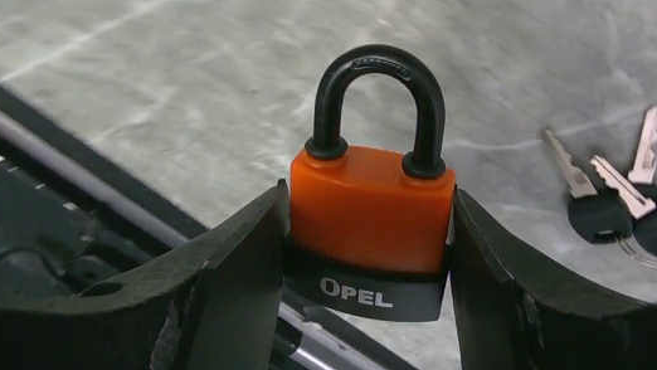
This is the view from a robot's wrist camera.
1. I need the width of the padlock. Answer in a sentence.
It measures about 4.0 centimetres.
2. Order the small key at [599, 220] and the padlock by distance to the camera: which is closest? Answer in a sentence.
The padlock is nearer.
